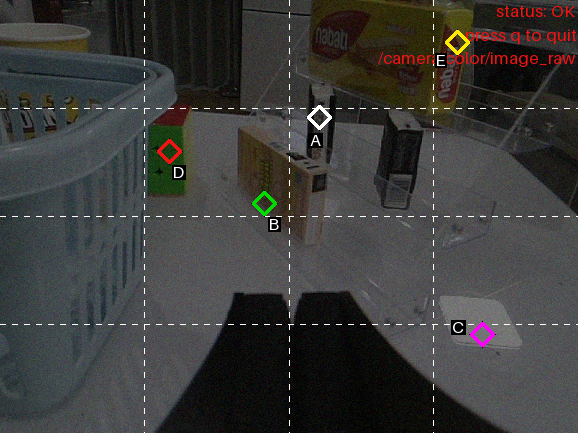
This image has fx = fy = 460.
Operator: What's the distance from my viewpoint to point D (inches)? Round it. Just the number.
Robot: 21
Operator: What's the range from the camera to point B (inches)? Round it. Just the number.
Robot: 21
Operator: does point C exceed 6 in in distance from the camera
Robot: yes
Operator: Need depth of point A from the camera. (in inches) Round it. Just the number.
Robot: 19
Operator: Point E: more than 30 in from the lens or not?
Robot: no
